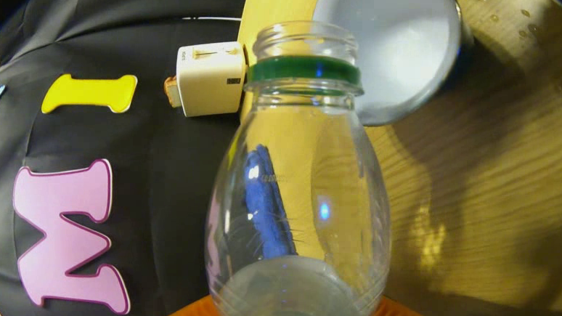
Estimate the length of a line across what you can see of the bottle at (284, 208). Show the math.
Actual span ≈ 6.1 cm
Opposite edges: (209, 208), (388, 208)
Apparent span = 388 − 209 = 179 px
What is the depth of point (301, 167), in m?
0.07
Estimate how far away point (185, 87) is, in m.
0.44
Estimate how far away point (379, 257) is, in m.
0.07
